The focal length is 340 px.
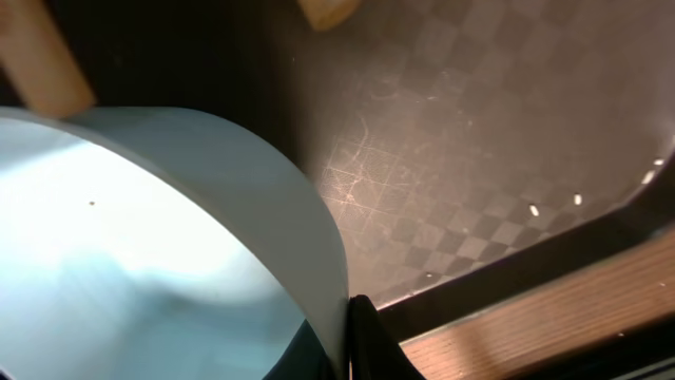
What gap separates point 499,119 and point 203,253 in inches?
4.99

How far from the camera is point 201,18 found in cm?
10.4

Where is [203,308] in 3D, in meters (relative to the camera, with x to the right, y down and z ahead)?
(-0.054, 0.047, 0.135)

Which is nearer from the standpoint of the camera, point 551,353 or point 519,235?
point 519,235

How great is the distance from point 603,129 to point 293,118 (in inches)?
5.03

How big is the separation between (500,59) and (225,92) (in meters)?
0.097

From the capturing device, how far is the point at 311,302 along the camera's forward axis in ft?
0.227

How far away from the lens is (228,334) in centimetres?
13.3

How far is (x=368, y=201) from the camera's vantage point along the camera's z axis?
143 millimetres

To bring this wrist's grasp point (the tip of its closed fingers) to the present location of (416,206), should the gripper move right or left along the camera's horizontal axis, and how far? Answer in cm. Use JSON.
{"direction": "right", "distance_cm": 3.4}

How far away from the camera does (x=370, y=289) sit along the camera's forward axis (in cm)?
16.8

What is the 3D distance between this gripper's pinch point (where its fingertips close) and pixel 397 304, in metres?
0.087

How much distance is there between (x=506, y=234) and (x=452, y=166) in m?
0.050

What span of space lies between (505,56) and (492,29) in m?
0.012

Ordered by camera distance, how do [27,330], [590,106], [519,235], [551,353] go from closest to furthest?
[27,330]
[590,106]
[519,235]
[551,353]

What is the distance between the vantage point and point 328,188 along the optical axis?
0.452 ft

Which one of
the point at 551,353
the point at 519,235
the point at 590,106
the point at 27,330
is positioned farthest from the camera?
the point at 551,353

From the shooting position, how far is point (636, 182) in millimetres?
157

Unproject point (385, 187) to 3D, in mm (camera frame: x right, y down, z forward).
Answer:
(19, -1, 141)

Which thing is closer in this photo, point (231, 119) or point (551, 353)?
point (231, 119)

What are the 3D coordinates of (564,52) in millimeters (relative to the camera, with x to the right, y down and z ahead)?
(82, -50, 123)

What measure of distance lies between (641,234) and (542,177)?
5.6cm

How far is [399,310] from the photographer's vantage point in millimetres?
172

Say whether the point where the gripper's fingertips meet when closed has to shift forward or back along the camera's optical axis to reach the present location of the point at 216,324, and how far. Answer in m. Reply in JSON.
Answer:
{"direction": "forward", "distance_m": 0.039}

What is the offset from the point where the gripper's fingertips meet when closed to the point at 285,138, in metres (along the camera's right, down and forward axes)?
(-0.019, -0.053, 0.030)

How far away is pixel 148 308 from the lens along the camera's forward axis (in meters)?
0.132
